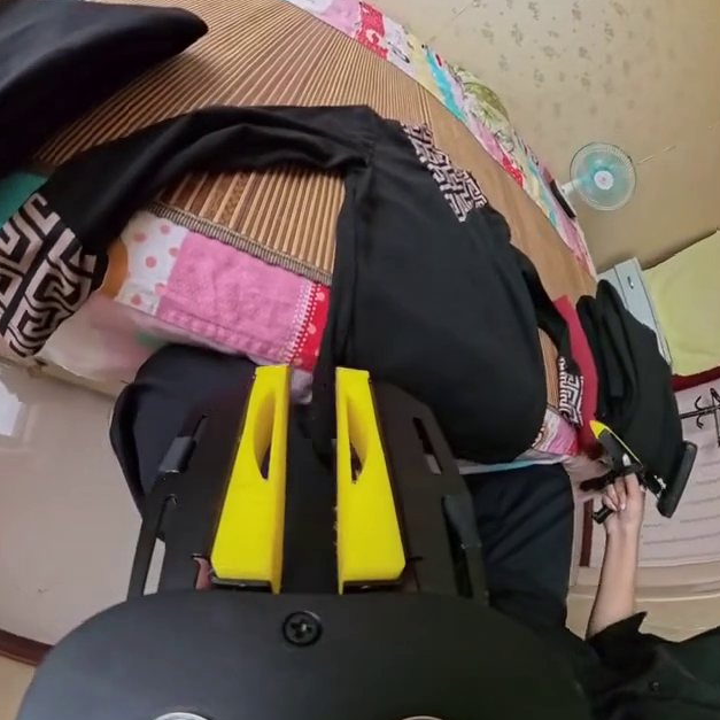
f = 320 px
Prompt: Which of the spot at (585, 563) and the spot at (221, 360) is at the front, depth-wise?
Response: The spot at (221, 360).

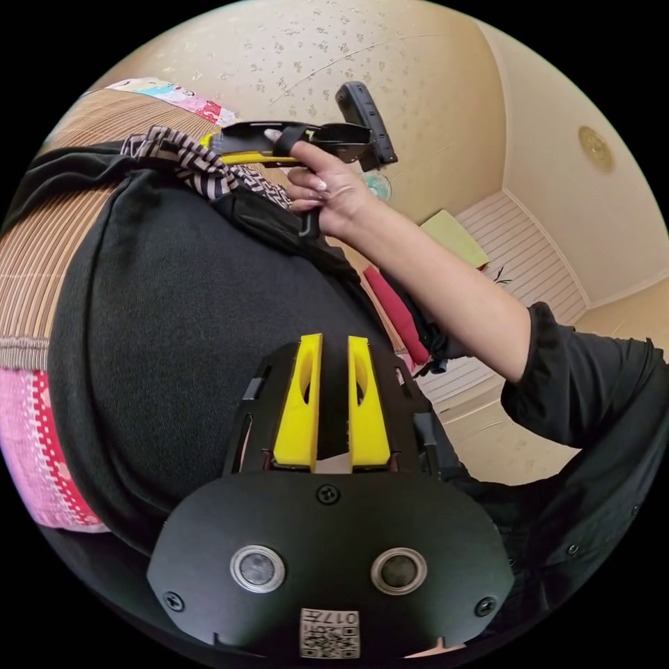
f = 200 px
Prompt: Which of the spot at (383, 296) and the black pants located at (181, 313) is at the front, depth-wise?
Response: The black pants located at (181, 313).

